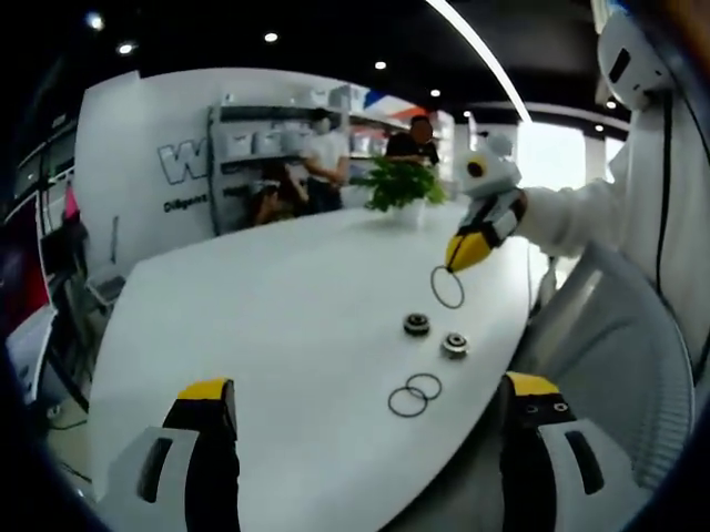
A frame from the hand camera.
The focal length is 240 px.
white table position in the image	(277,333)
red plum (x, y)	not visible
camera-to-point (191,159) distance	179.7 cm
camera range to point (557,201)	24.4 cm
